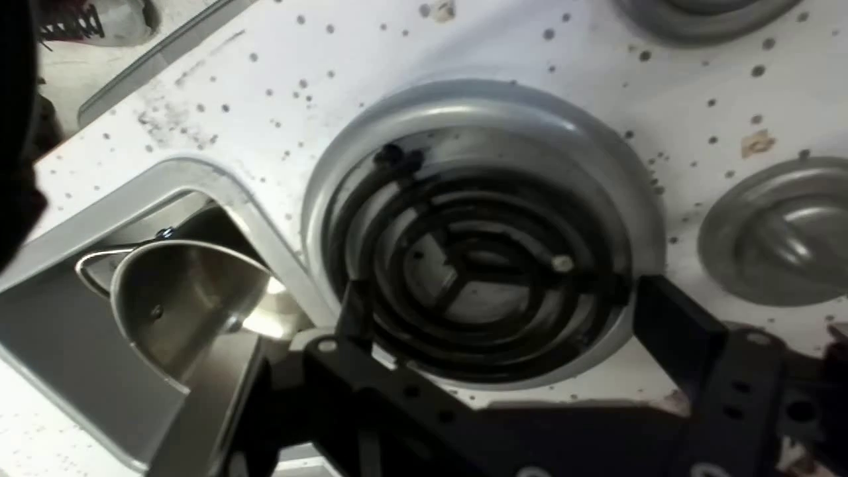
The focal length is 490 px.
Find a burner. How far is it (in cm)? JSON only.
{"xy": [511, 236], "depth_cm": 17.0}
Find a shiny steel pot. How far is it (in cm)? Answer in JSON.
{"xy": [199, 303], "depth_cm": 30.4}
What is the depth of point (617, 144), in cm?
15.0
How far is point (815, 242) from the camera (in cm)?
14.9
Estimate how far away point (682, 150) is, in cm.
14.9
